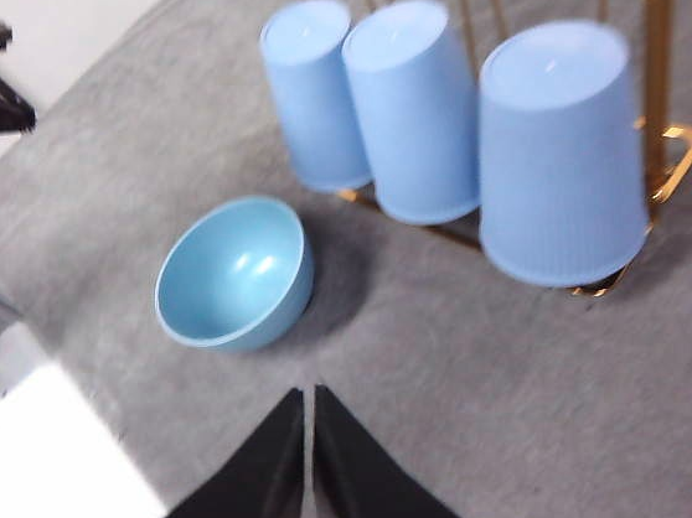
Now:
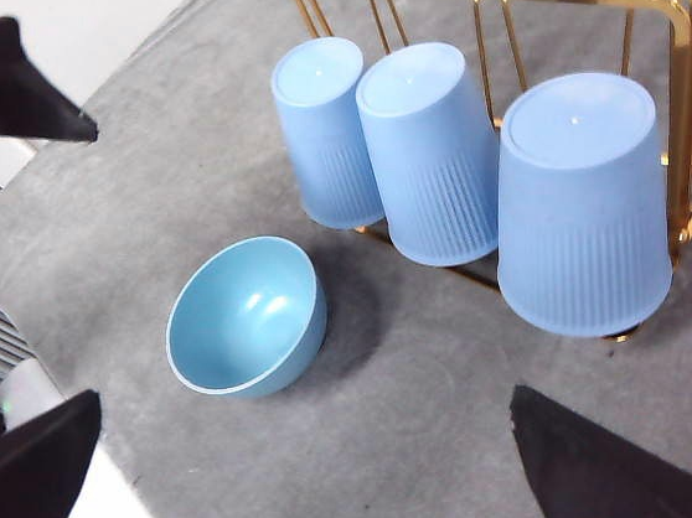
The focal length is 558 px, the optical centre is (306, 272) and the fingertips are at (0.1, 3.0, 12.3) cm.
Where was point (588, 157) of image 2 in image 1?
[563, 97]
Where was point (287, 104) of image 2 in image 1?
[275, 64]
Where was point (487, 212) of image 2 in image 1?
[470, 170]
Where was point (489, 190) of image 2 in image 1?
[471, 147]
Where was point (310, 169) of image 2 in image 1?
[299, 129]
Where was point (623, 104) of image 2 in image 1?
[598, 49]
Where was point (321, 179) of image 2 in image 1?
[310, 139]
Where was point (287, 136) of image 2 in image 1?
[276, 98]
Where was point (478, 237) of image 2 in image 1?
[460, 194]
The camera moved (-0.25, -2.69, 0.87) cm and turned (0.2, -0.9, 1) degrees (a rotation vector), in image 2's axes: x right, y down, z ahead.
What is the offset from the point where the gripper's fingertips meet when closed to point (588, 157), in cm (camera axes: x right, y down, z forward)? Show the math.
Match in image 1: (563, 97)
Lens distortion: small
Without the rotation = (563, 97) rotated by (-0.2, 0.9, -1) degrees = (570, 93)
Disparity in y = 93 − 157 = -64 px
Pixels from centre = 93 − 272 = -179 px
Depth = (focal length × move down − pixels from centre × move ahead) ÷ disparity = (558 × (-2.69) − (-179) × 0.87) ÷ (-64) = (-1501.02 − (-155.73)) ÷ (-64) = -1345.29 ÷ (-64) = 21.0 cm
Right of the camera = (x − centre x) × depth ÷ focal length = (588 − 306) × 21.0 ÷ 558 = 10.6 cm
Down from the camera = (y − centre y) × depth ÷ focal length = (157 − 272) × 21.0 ÷ 558 = -4.3 cm
Offset = (right, down, depth) − fingertips = (10.6, -4.3, 21.0) − (0.1, 3.0, 12.3) = (10.5, -7.3, 8.7) cm
Between the fingers? no
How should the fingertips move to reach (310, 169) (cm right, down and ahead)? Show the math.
Match in image 1: (299, 129)
Lens distortion: small
Without the rotation = (299, 129) rotated by (-0.2, 0.9, -1) degrees = (305, 131)
Disparity in y = 131 − 169 = -38 px
Pixels from centre = 131 − 272 = -141 px
Depth = (focal length × move down − pixels from centre × move ahead) ÷ disparity = (558 × (-2.69) − (-141) × 0.87) ÷ (-38) = (-1501.02 − (-122.67)) ÷ (-38) = -1378.35 ÷ (-38) = 36.3 cm
Right of the camera = (x − centre x) × depth ÷ focal length = (310 − 306) × 36.3 ÷ 558 = 0.3 cm
Down from the camera = (y − centre y) × depth ÷ focal length = (169 − 272) × 36.3 ÷ 558 = -6.7 cm
Offset = (right, down, depth) − fingertips = (0.3, -6.7, 36.3) − (0.1, 3.0, 12.3) = (0.2, -9.7, 24.0) cm
Between the fingers? no
